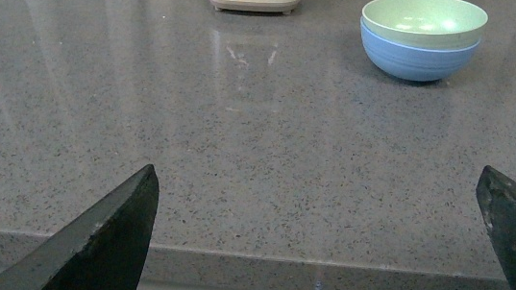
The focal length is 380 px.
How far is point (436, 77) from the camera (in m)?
0.415
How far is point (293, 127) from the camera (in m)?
0.359
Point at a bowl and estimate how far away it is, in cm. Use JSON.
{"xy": [409, 63], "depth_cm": 40.5}
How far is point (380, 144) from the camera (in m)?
0.340
